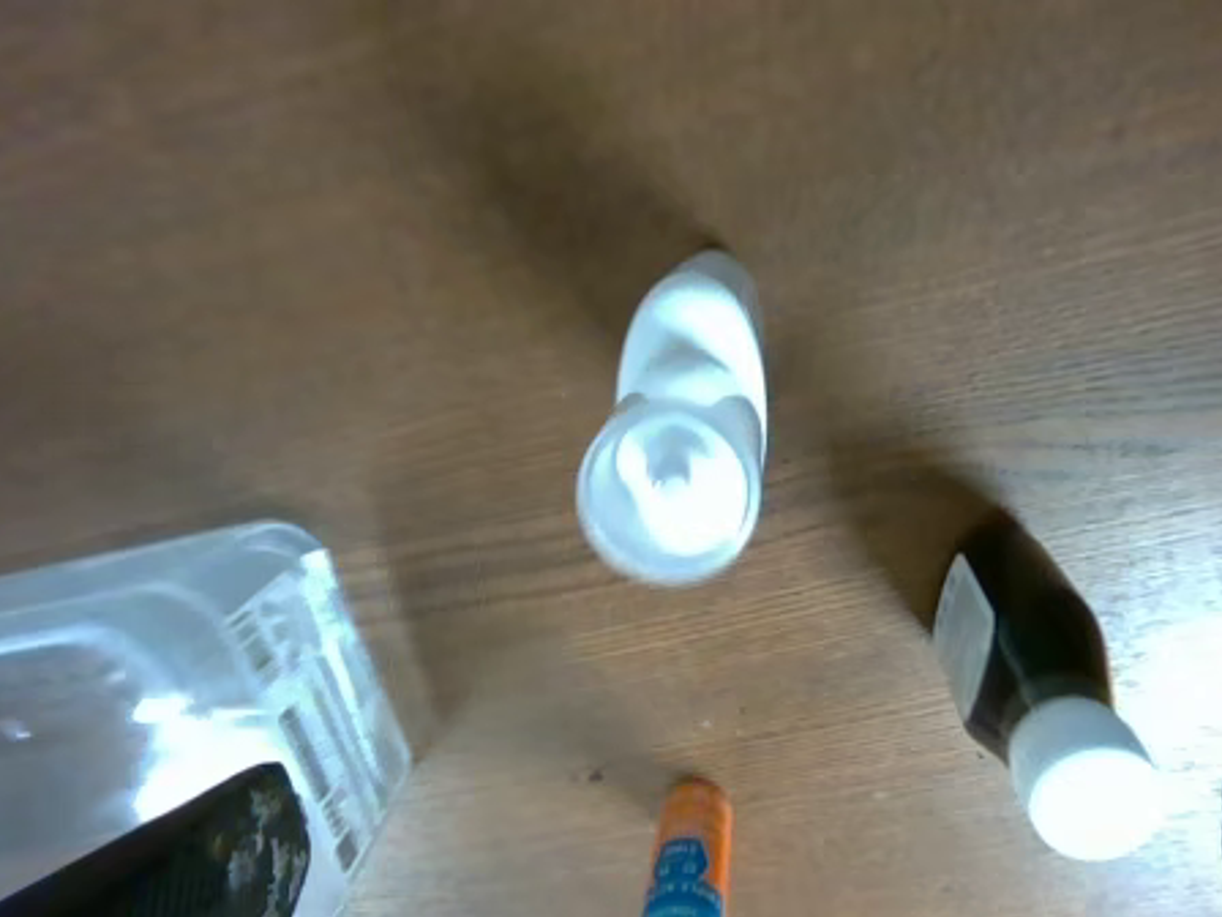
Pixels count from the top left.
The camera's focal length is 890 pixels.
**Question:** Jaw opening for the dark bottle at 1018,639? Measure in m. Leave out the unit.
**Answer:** 0.042

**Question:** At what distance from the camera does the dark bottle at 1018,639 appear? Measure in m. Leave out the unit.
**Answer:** 0.231

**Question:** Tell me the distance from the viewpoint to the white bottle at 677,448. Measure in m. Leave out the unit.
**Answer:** 0.145

